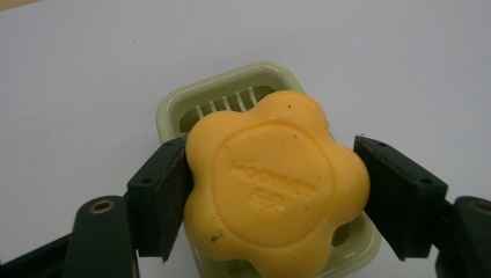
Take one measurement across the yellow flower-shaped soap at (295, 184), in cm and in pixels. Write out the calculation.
Physical size ~ 5.3 cm
Edges: (195, 181), (368, 187)
Apparent size = sqrt((368 - 195)**2 + (187 - 181)**2) = 173 px
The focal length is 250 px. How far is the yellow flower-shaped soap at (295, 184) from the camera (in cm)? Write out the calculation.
Distance = focal length * physical size / apparent size = 250 * 5.3 / 173 = 7.7 cm
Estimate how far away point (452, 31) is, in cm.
20.2
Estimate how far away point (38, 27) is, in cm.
22.0
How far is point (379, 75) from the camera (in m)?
0.186
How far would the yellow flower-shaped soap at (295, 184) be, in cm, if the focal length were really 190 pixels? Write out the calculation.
Distance = focal length * physical size / apparent size = 190 * 5.3 / 173 = 5.8 cm
